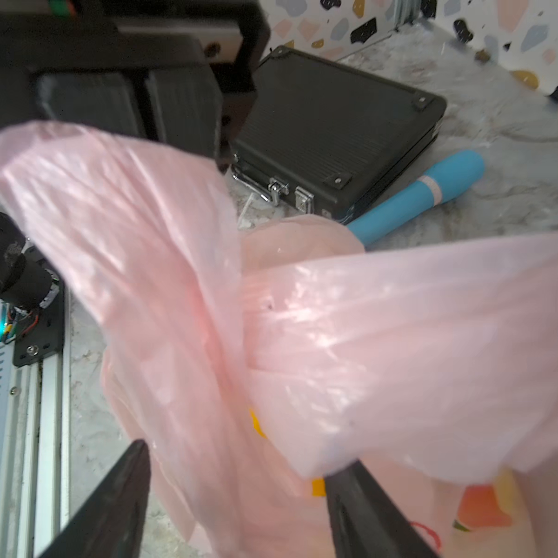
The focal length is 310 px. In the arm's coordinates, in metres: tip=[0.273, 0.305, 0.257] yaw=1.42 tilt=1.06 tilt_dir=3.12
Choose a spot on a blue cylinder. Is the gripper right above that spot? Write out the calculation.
Blue cylinder: pixel (421, 193)
Spot straight below the gripper: (296, 483)
Gap right in the picture: about 0.170 m
Gap up in the picture: about 0.266 m
Picture right, in the arm's axes = (cos(yaw), sin(yaw)) = (cos(1.42), sin(1.42)) = (0.150, 0.989)
Picture up, in the arm's axes = (-sin(yaw), cos(yaw)) = (-0.989, 0.150)
Move = gap right * picture right + gap up * picture up = 0.170 * (0.150, 0.989) + 0.266 * (-0.989, 0.150) = (-0.238, 0.208) m
Target = tip + move = (0.273, 0.305) + (-0.238, 0.208) = (0.035, 0.513) m
Length of the move = sqrt((-0.238)^2 + 0.208^2) = 0.316 m
Lined up (within 0.02 m)? 0.316 >= 0.02, so no
